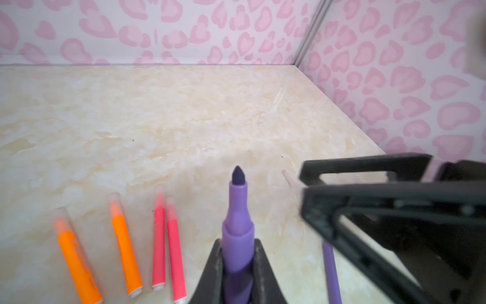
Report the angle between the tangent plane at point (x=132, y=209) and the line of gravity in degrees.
90 degrees
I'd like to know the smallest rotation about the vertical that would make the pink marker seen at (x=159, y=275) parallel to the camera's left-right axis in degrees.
74 degrees
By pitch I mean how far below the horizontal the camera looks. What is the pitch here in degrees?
48 degrees
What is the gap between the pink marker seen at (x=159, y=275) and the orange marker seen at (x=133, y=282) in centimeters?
1.2 cm
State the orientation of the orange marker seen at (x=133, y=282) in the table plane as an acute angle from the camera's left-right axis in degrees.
55 degrees
